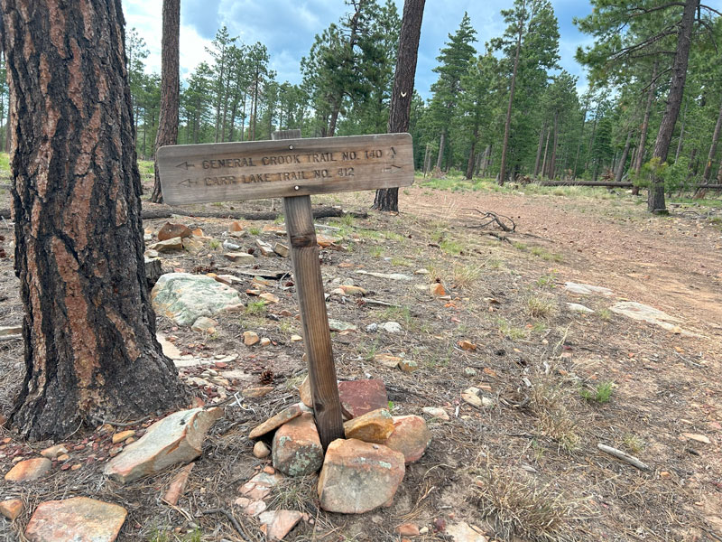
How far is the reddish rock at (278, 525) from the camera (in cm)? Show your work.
Endpoints: (258, 517), (302, 517)
True span ≈ 17.7 cm
Apparent span = 302 - 258 = 44 px
Focal length ≈ 410 px
Distance from the camera = focal length * true span / apparent span = 410 * 17.7 / 44 = 164.9 cm
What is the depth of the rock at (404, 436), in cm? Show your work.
Endpoints: (407, 415), (407, 464)
True span ≈ 24.7 cm
Apparent span = 464 - 415 = 49 px
Distance from the camera = focal length * true span / apparent span = 410 * 24.7 / 49 = 206.7 cm
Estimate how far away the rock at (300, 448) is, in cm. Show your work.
Endpoints: (302, 413), (302, 476)
True span ≈ 28.5 cm
Apparent span = 476 - 413 = 63 px
Distance from the camera = focal length * true span / apparent span = 410 * 28.5 / 63 = 185.5 cm
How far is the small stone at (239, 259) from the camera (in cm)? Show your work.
Endpoints: (224, 257), (254, 257)
True span ≈ 37.8 cm
Apparent span = 254 - 224 = 30 px
Distance from the camera = focal length * true span / apparent span = 410 * 37.8 / 30 = 516.6 cm
